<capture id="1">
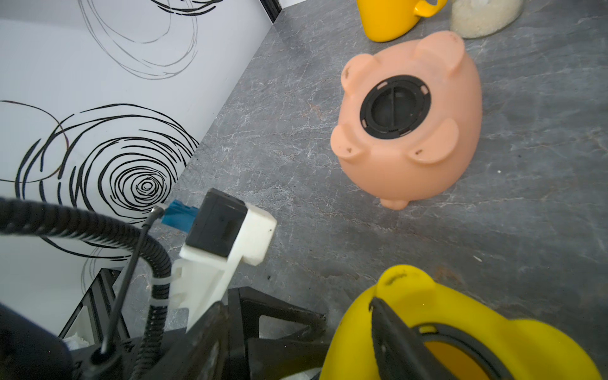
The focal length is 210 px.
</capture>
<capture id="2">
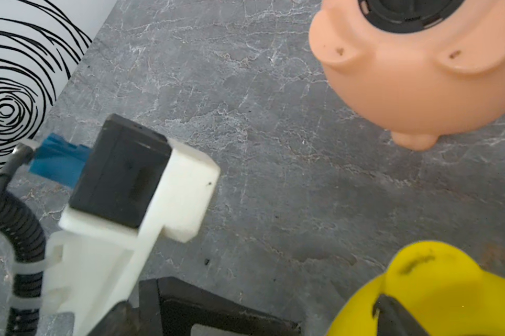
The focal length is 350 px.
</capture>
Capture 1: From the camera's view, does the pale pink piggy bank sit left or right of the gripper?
right

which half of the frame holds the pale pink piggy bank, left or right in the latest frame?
right

